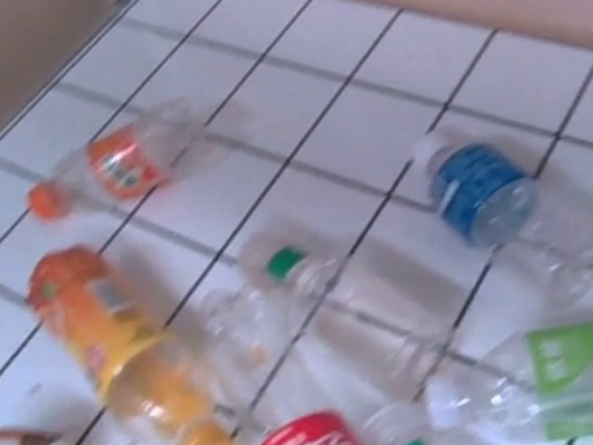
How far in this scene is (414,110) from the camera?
63.5 centimetres

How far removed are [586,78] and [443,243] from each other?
0.635 ft

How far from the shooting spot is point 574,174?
550 mm

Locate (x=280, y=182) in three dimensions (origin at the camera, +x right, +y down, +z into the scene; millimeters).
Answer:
(-12, -33, 635)

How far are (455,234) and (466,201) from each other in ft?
0.196

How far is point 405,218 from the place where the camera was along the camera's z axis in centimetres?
57.5

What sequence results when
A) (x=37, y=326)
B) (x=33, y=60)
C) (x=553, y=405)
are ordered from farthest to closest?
(x=33, y=60), (x=37, y=326), (x=553, y=405)

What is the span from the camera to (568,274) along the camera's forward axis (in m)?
0.503

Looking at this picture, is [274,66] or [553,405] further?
[274,66]

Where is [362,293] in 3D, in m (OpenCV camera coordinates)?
(0.049, 0.051, 0.547)

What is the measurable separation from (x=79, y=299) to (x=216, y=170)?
178mm

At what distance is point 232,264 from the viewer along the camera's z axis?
1.969 feet

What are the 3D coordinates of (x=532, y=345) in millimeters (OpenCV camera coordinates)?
(136, 72, 428)

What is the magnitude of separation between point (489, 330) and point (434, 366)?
4.5cm

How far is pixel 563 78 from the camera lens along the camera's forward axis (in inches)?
23.90

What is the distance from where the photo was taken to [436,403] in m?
0.481

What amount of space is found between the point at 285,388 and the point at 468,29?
363 mm

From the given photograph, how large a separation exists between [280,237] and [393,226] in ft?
0.296

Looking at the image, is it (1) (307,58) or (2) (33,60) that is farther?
(2) (33,60)

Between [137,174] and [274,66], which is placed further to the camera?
[274,66]

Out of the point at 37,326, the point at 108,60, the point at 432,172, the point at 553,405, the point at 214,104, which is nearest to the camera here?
the point at 553,405

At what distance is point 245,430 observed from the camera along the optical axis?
20.28 inches

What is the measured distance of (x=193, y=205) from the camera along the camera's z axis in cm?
64.9
